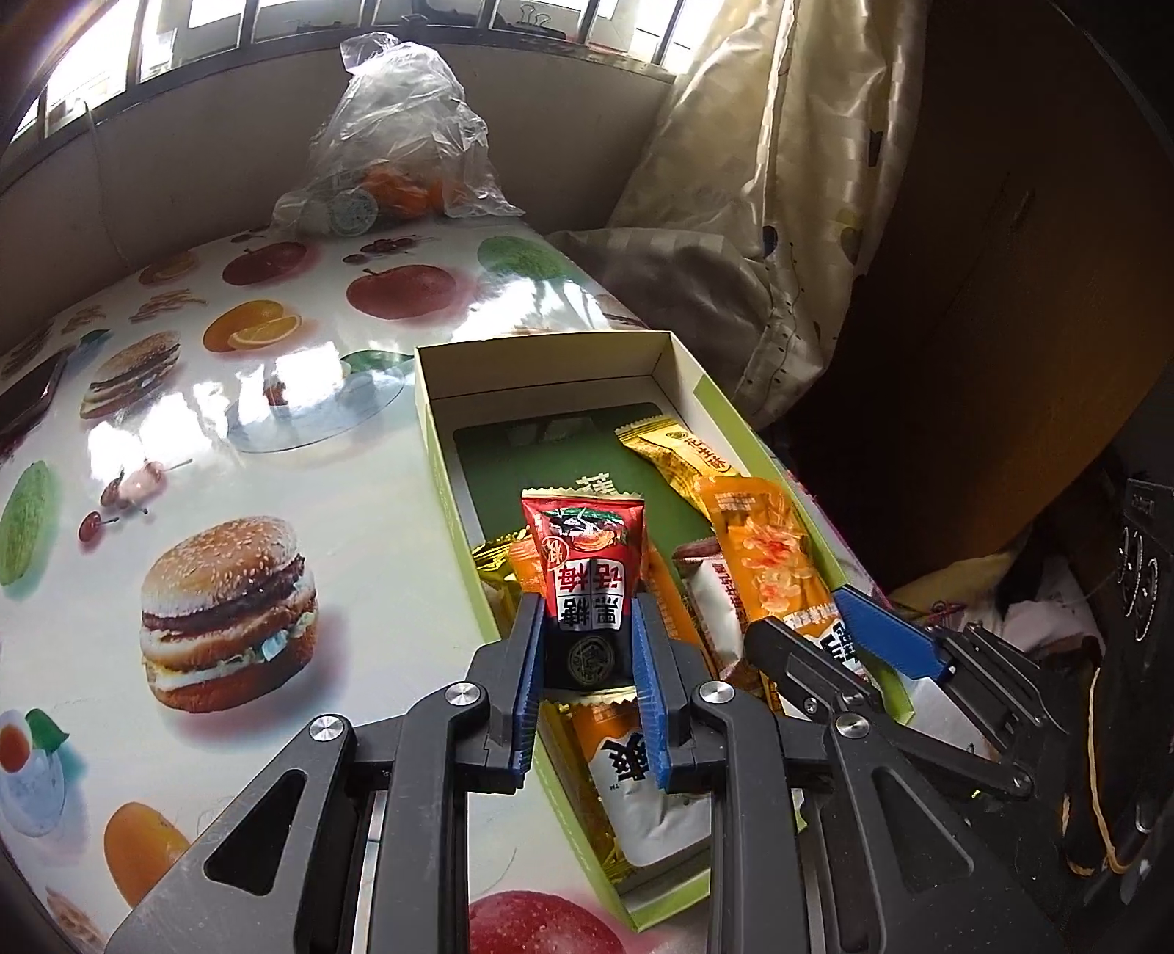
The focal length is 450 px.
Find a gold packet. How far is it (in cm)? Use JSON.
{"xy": [676, 455], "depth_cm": 21.2}
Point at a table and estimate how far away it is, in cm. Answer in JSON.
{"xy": [219, 441], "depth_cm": 17.8}
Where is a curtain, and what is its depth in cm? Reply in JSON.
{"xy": [793, 183], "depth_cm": 42.0}
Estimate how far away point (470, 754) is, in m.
0.066
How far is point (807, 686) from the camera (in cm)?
11.4
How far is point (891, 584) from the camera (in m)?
0.781
